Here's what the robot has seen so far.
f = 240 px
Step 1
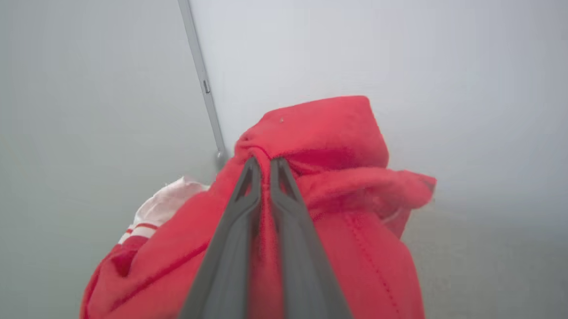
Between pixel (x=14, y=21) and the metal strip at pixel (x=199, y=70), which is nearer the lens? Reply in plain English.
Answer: That's pixel (x=14, y=21).
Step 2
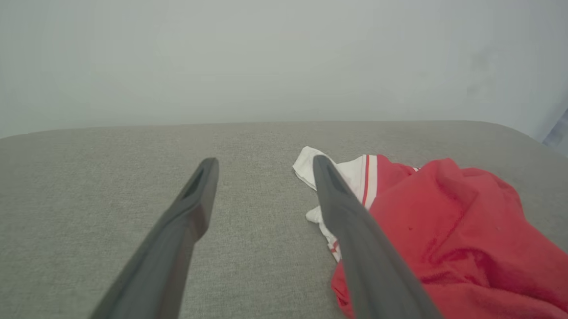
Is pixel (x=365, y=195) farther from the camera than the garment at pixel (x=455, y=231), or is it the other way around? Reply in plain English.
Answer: It's pixel (x=365, y=195).
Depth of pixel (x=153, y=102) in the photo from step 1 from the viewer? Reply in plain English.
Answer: It's roughly 50.3cm from the lens.
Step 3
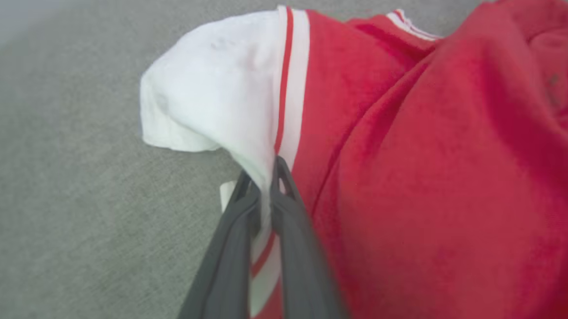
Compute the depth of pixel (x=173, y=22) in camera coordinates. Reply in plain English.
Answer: 16.7cm from the camera.
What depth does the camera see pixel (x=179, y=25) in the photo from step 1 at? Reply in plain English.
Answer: Depth: 51.3cm.
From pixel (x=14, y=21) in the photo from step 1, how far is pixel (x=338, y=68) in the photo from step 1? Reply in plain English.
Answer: They're about 51.7cm apart.
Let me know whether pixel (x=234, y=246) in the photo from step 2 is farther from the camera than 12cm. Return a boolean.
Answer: true
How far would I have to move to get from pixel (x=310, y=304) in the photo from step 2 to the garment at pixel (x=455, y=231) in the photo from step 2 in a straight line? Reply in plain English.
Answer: Around 12.4cm, point to point.
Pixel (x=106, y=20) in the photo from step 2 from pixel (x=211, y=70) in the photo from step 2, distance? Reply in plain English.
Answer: About 22.2cm apart.
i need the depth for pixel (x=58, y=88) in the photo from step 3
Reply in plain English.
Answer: Somewhere near 15.4cm.
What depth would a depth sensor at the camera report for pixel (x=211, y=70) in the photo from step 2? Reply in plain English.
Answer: About 53.9cm from the camera.
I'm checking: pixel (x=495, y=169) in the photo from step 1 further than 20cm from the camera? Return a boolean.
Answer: true
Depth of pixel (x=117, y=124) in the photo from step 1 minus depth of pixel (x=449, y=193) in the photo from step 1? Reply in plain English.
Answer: That's about -8.2cm.
